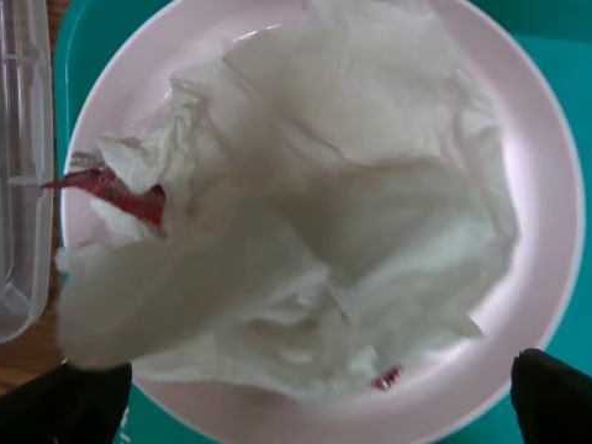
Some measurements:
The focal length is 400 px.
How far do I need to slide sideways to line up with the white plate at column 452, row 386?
Right: 5.3 centimetres
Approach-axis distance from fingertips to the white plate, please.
About 4.6 centimetres
